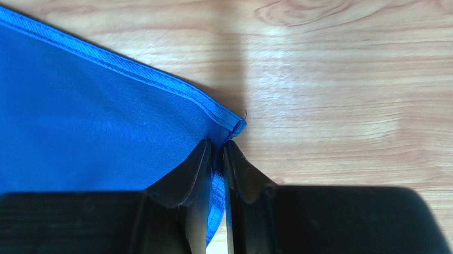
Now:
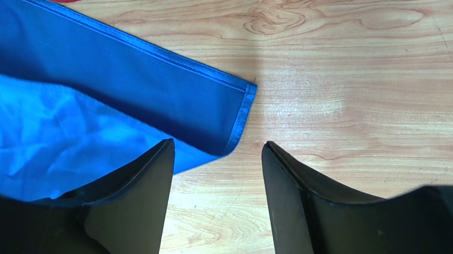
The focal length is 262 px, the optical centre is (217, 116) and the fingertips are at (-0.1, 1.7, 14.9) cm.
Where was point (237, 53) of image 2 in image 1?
[245, 56]
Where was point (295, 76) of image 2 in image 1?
[331, 88]
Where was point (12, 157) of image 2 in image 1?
out of view
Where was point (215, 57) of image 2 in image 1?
[210, 64]
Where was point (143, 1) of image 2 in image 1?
out of view
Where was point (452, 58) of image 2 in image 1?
out of view
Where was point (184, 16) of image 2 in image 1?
out of view
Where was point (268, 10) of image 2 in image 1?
out of view
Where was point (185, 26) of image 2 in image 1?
[162, 15]
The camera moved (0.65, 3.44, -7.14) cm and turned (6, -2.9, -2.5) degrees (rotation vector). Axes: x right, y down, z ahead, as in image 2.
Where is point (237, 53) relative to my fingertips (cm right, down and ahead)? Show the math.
Same point in image 1: (245, 56)
Lens distortion: small
Without the rotation = (245, 56) rotated by (-6, 2.9, 2.5) degrees = (260, 86)
Shift in y = 86 - 53 = 33 px
Pixels from centre = 86 - 116 = -30 px
Depth = (focal length * move down - pixels from centre * move ahead) / shift = (262 * 3.44 - (-30) * (-7.14)) / 33 = (901.28 - 214.2) / 33 = 687.08 / 33 = 20.8 cm
Right of the camera = (x - centre x) * depth / focal length = (237 - 217) * 20.8 / 262 = 1.6 cm
Down from the camera = (y - centre y) * depth / focal length = (53 - 116) * 20.8 / 262 = -5.0 cm
Offset = (right, down, depth) - fingertips = (1.6, -5.0, 20.8) - (-0.1, 1.7, 14.9) = (1.7, -6.7, 5.9) cm
If I closed now, would that point be between the fingertips? no
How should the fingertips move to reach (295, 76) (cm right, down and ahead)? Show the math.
Same point in image 1: (331, 88)
Lens distortion: small
Without the rotation = (331, 88) rotated by (-6, 2.9, 2.5) degrees = (347, 121)
Shift in x = 347 - 295 = 52 px
Pixels from centre = 347 - 217 = 130 px
Depth = (focal length * move right - pixels from centre * move ahead) / shift = (262 * 0.65 - 130 * (-7.14)) / 52 = (170.3 - (-928.2)) / 52 = 1098.5 / 52 = 21.1 cm
Right of the camera = (x - centre x) * depth / focal length = (295 - 217) * 21.1 / 262 = 6.3 cm
Down from the camera = (y - centre y) * depth / focal length = (76 - 116) * 21.1 / 262 = -3.2 cm
Offset = (right, down, depth) - fingertips = (6.3, -3.2, 21.1) - (-0.1, 1.7, 14.9) = (6.4, -4.9, 6.2) cm
If I closed now, would that point be between the fingertips? no
